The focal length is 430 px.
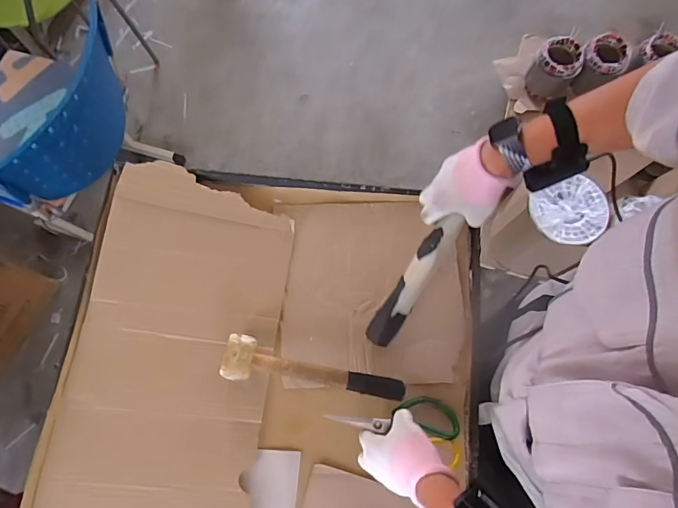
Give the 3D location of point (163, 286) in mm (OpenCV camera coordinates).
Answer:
(-269, 49, 665)

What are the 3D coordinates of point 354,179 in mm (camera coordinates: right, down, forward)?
(63, -297, 1723)

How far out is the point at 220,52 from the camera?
1.828m

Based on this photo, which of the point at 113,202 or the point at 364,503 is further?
the point at 113,202

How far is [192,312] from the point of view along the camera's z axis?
663mm

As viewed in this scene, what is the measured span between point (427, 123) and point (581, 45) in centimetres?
57.2

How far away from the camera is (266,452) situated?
0.617m

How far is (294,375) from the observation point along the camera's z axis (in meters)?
0.612

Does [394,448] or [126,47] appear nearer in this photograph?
[394,448]

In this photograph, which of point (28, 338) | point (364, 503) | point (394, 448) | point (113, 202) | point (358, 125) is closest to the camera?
point (394, 448)

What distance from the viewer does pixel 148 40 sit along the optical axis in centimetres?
179.4

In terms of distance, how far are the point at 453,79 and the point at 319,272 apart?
1424 mm

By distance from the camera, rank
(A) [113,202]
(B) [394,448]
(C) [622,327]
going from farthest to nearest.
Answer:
(A) [113,202]
(B) [394,448]
(C) [622,327]

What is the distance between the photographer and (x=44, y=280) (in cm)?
144.6

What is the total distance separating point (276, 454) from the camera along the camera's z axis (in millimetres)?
616

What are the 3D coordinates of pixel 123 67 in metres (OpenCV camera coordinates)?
(-0.875, -0.759, 1.760)

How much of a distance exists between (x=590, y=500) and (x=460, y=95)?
5.559 ft

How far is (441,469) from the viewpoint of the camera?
48.0 centimetres

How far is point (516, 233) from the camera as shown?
53.03 inches

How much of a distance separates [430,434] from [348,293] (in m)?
0.233

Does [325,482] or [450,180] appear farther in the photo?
[325,482]

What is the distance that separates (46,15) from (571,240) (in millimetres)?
1680

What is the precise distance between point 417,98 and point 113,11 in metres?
1.252
